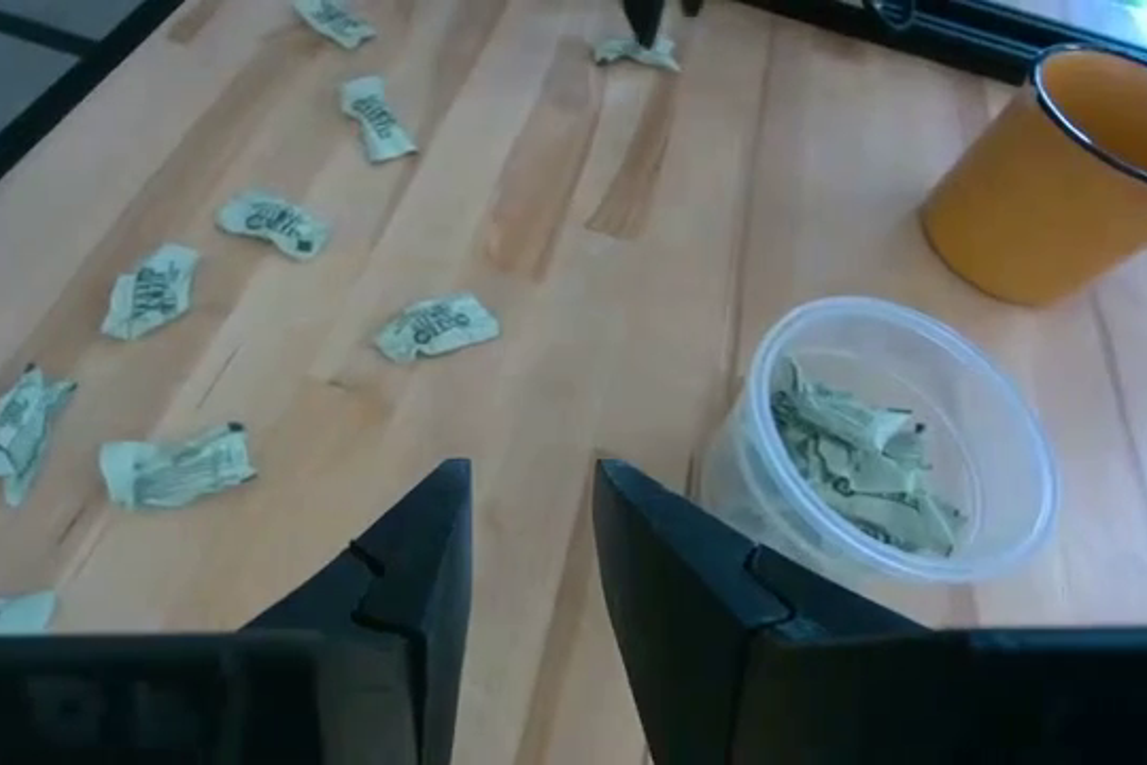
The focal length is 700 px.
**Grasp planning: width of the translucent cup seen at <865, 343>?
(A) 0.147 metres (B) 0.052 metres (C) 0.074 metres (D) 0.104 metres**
(D) 0.104 metres

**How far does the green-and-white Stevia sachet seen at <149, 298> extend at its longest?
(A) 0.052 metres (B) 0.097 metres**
(A) 0.052 metres

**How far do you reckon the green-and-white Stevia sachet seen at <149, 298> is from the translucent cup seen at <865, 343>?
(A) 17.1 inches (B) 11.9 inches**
(B) 11.9 inches

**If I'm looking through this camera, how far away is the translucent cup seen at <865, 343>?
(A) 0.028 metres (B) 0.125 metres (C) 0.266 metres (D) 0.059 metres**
(C) 0.266 metres

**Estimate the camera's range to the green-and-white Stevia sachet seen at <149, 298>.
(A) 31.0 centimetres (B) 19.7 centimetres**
(A) 31.0 centimetres

